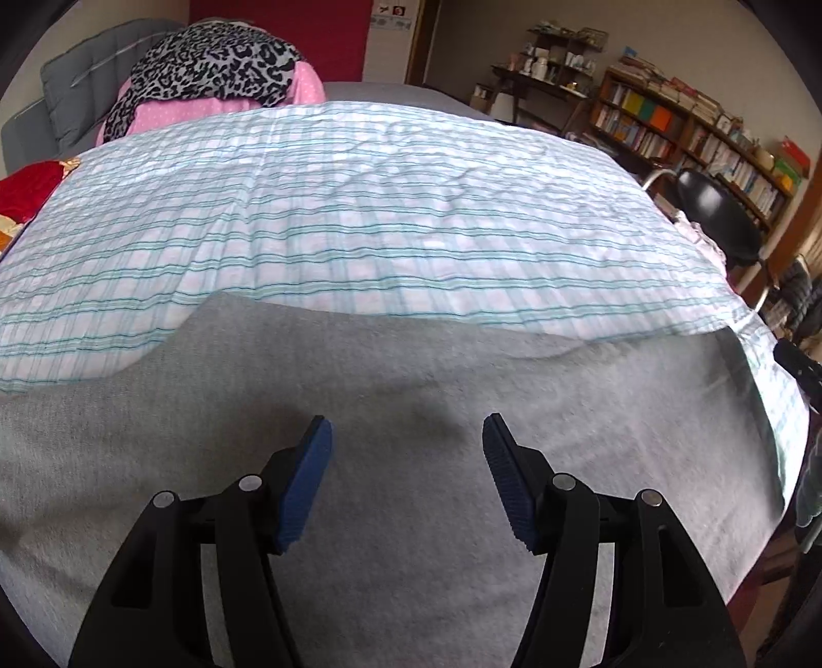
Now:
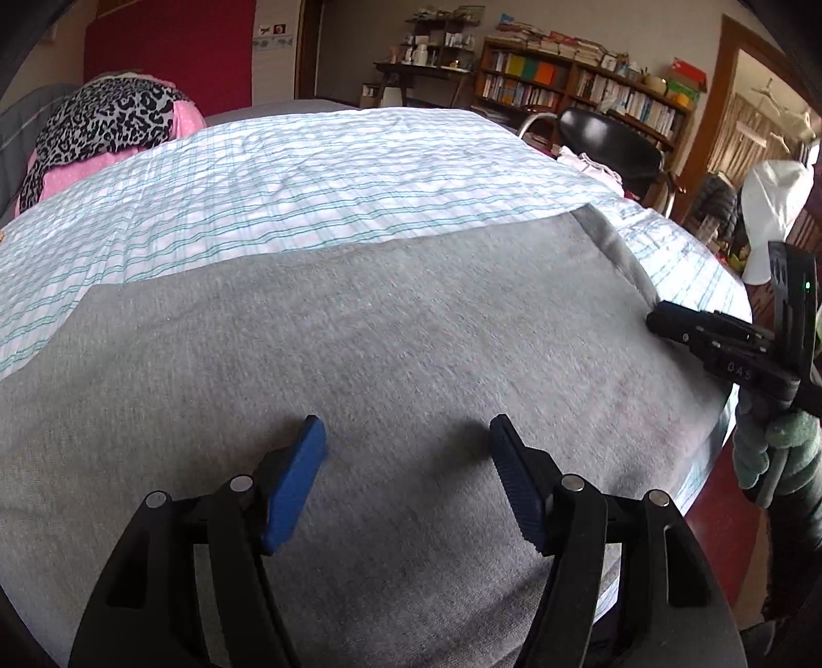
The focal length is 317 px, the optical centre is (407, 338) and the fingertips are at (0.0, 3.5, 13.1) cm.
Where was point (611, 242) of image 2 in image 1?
[740, 368]
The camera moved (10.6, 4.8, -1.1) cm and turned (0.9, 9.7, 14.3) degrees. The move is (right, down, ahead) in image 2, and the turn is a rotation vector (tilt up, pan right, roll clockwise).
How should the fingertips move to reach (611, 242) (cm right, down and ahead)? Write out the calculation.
Match in image 1: (740, 368)
Lens distortion: noticeable, but triangulation still works here
Corrected for the turn = (740, 368) rotated by (-0.9, -9.7, -14.3) degrees = (642, 303)
Parallax in y = 303 - 242 = 61 px
Pixels from centre = 303 - 338 = -35 px
Depth = (focal length · move down - pixels from centre · move ahead) / parallax = (317 · 4.8 - (-35) · (-1.1)) / 61 = (1521.6 - 38.5) / 61 = 1483.1 / 61 = 24.3 cm
Right of the camera ≈ 19.2 cm
Down from the camera ≈ -9.0 cm
Offset = (right, down, depth) - fingertips = (19.2, -9.0, 24.3) - (0.0, 3.5, 13.1) = (19.2, -12.5, 11.2) cm
Would closing now pinch that exact spot? no
